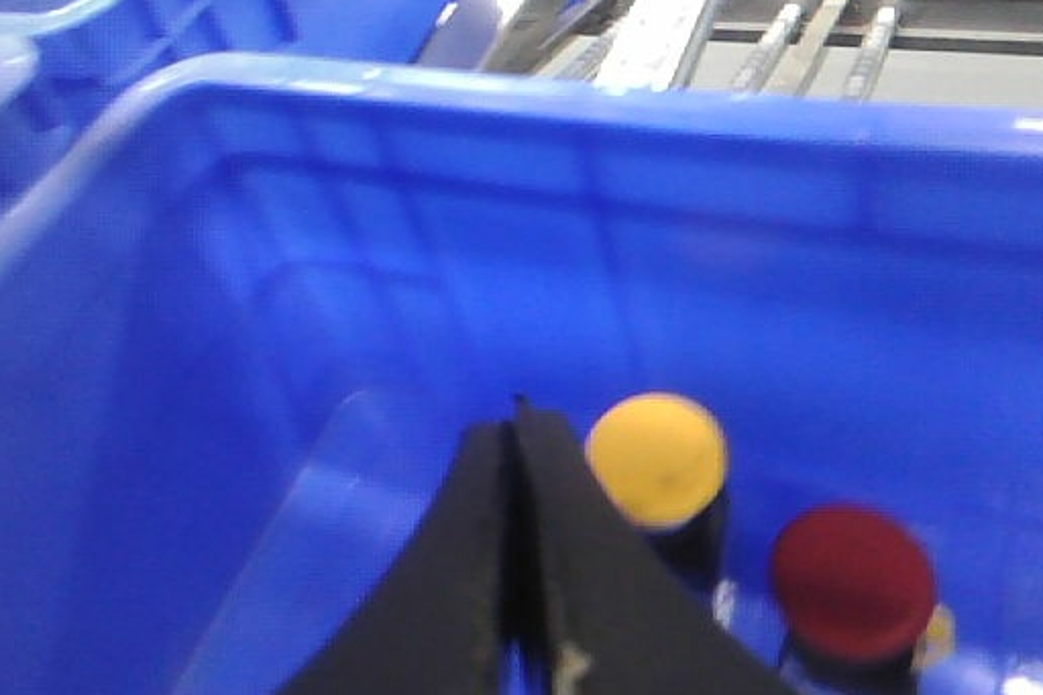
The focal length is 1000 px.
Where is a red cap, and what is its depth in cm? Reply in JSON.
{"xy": [854, 583], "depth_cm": 24.3}
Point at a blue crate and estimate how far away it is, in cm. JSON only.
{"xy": [151, 441], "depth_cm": 31.5}
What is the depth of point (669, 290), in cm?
28.9
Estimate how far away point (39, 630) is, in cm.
28.3
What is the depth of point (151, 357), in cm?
31.1
